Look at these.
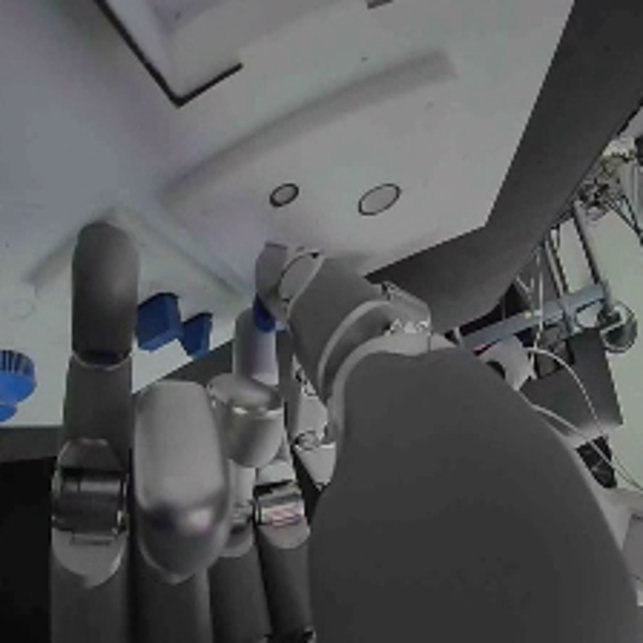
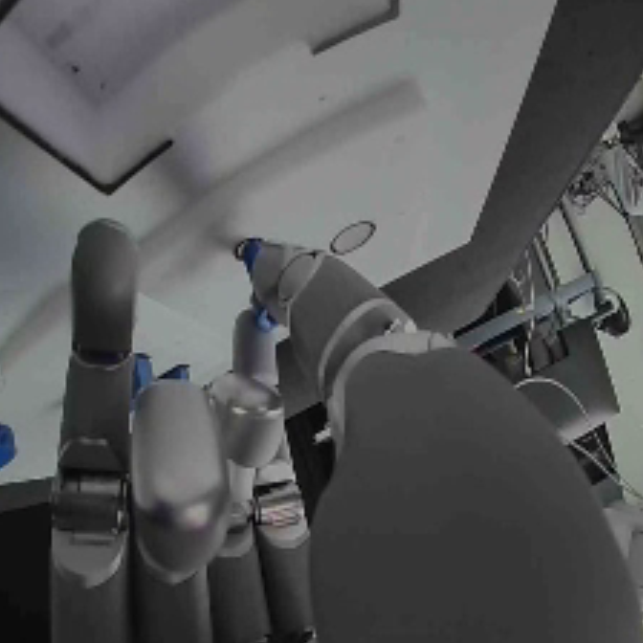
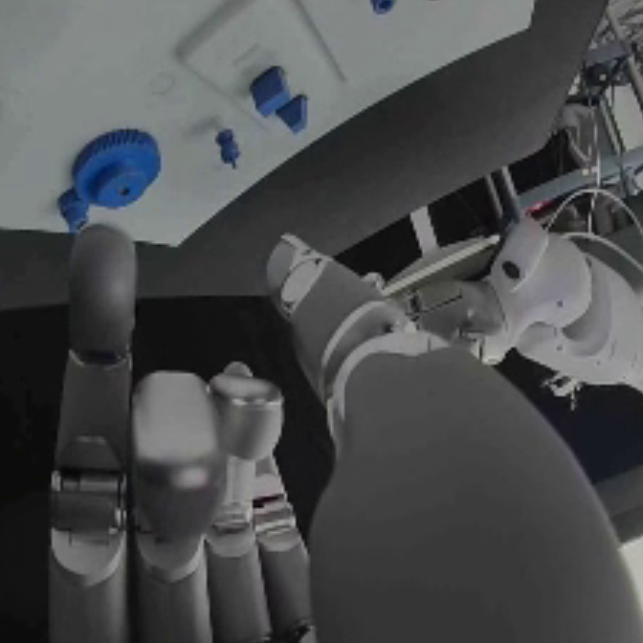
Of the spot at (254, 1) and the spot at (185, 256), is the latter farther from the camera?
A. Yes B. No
A. Yes
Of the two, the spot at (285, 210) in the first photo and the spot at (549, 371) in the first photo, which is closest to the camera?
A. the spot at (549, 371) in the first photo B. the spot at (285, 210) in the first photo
B. the spot at (285, 210) in the first photo
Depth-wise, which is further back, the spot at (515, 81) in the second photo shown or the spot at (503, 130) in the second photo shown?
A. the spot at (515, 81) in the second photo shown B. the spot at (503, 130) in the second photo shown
B. the spot at (503, 130) in the second photo shown
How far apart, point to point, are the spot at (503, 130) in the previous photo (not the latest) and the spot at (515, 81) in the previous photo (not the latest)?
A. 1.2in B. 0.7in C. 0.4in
A. 1.2in
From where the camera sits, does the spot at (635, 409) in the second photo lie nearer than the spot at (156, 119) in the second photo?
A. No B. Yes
A. No
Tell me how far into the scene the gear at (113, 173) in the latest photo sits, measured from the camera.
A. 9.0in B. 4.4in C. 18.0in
A. 9.0in
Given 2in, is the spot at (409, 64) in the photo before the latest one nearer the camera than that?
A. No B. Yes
A. No
